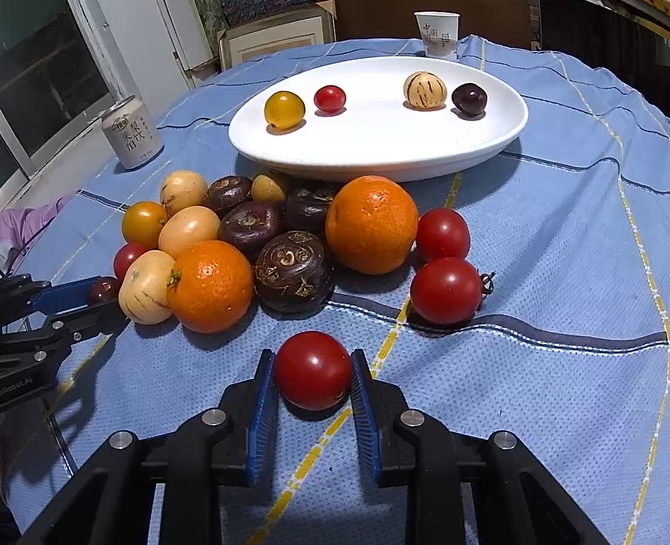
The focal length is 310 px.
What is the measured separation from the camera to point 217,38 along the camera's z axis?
1209mm

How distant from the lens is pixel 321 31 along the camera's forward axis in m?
1.071

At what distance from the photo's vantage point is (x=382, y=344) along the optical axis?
0.134 m

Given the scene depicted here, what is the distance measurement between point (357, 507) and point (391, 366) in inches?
2.35

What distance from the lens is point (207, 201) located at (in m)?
0.205

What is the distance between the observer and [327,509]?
9.1 centimetres

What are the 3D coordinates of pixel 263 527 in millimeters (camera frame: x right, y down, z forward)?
(-25, 97, 87)

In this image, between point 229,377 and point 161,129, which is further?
point 161,129

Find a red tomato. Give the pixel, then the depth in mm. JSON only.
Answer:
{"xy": [312, 369], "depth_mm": 106}

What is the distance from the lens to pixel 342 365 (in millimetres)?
110

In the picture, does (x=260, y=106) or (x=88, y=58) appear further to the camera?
(x=88, y=58)

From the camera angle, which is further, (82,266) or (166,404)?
(82,266)

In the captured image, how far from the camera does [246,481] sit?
62 millimetres

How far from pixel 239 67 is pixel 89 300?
648 mm

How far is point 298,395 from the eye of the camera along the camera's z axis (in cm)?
10.7

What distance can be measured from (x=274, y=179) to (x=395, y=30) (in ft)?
4.223

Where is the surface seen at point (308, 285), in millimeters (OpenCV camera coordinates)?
(-12, 6, 143)

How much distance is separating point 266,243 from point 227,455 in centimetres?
12.4
